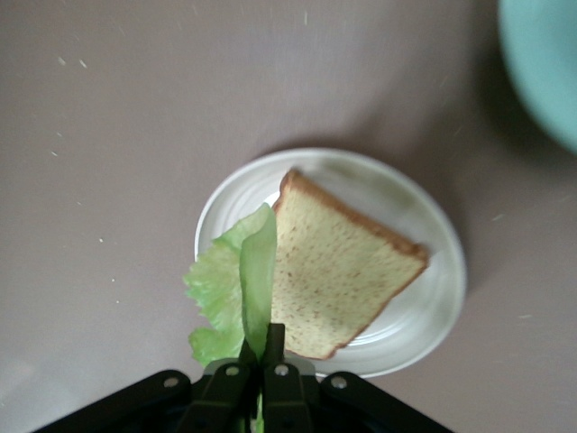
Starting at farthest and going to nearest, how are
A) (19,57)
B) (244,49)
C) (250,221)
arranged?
(19,57)
(244,49)
(250,221)

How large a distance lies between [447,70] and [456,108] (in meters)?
0.023

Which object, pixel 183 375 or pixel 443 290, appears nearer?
pixel 183 375

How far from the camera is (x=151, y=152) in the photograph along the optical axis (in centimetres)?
28.1

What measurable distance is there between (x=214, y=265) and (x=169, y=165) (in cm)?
15.5

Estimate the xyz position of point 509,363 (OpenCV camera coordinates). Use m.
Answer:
(0.175, 0.116, 0.275)

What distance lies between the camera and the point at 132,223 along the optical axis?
319 mm

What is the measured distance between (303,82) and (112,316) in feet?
1.086

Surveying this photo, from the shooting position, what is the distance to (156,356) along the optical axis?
0.401 meters

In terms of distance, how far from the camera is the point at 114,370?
1.435 feet

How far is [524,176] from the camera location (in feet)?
0.697

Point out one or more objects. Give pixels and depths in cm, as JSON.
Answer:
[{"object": "mint green plate", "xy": [544, 63], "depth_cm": 17.4}, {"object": "tan bread slice", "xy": [343, 271], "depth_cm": 25.1}, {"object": "ruffled green lettuce leaf", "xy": [236, 279], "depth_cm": 15.3}, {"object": "beige plate", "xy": [439, 236], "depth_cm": 22.4}]

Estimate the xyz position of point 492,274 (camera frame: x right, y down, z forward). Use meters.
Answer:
(0.144, 0.040, 0.247)

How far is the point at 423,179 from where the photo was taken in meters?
0.231

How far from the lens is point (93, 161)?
301mm

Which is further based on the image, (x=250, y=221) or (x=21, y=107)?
(x=21, y=107)

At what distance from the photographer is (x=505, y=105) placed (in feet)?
0.651

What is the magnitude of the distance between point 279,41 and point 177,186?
0.140 m
